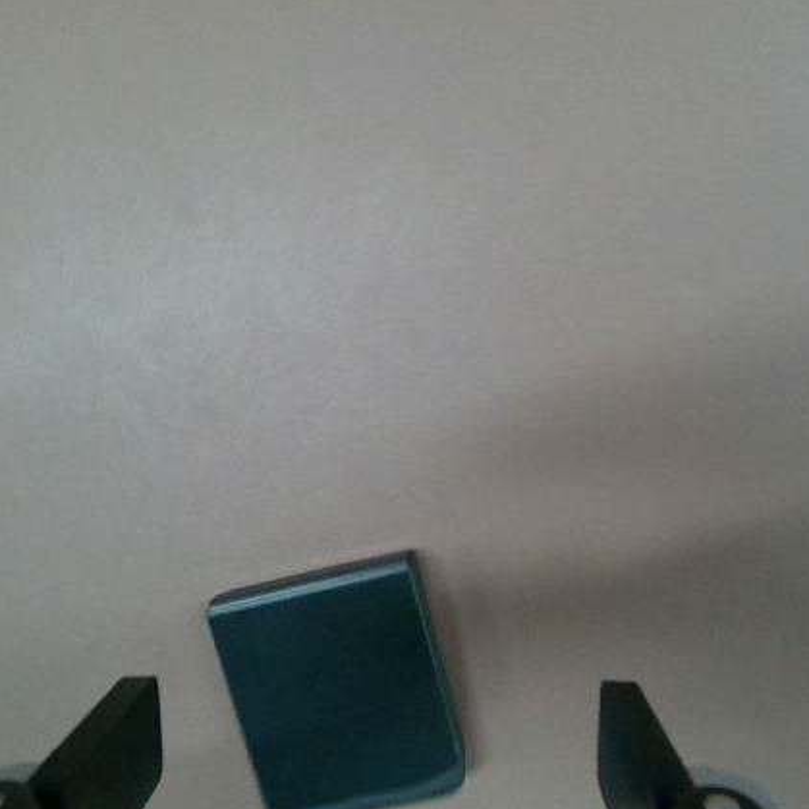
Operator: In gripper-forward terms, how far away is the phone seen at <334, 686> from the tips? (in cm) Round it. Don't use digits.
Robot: eight centimetres
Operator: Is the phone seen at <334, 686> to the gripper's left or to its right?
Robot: left
